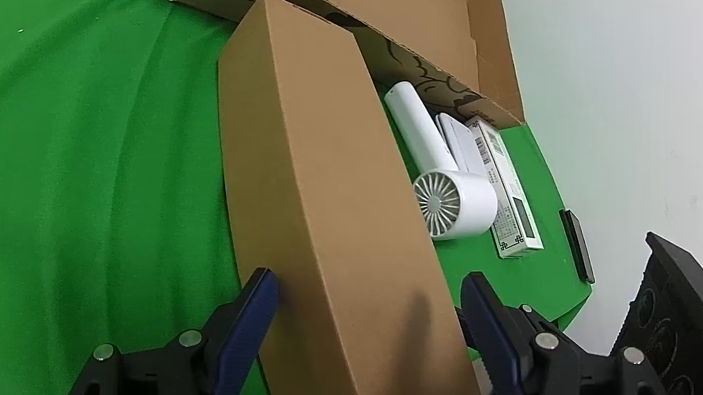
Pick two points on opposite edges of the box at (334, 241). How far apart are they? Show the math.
True size ~ 9.1 cm
Edge pixels: (238, 271), (420, 215)
Apparent size = sqrt((420 - 238)**2 + (271 - 215)**2) = 190 px
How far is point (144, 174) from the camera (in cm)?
13.3
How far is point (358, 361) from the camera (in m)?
0.095
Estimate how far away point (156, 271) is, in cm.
12.2
